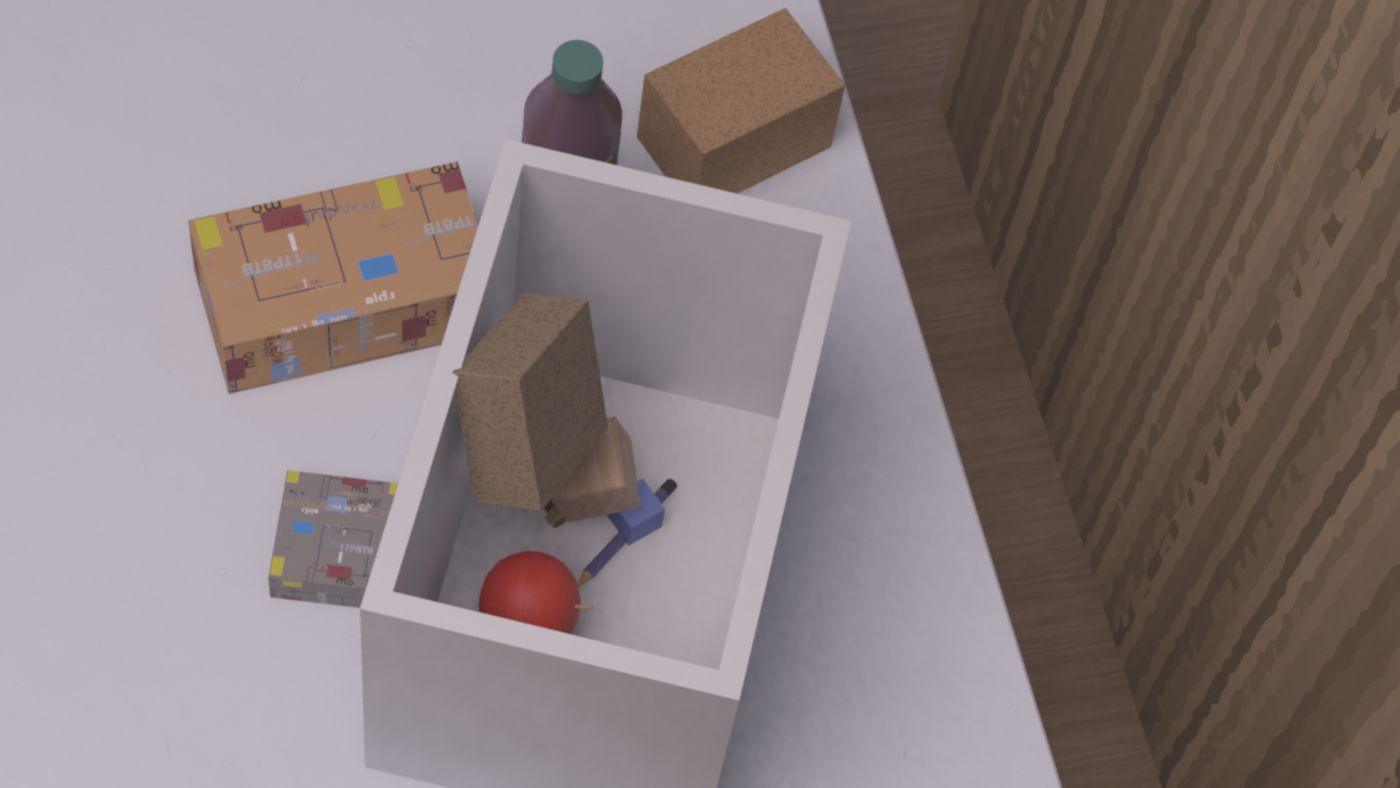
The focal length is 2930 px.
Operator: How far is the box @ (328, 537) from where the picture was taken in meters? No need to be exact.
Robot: 1.7
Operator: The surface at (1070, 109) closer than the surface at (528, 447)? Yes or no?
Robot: No.
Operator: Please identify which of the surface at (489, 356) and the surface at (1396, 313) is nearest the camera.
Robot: surface at (489, 356)
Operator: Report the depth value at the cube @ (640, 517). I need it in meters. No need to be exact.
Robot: 1.8
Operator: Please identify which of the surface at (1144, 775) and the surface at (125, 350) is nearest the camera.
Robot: surface at (125, 350)
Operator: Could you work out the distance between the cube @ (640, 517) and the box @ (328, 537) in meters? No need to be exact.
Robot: 0.2
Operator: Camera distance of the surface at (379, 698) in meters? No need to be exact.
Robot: 1.6
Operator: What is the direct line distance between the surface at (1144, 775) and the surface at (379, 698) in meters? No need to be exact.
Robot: 1.2
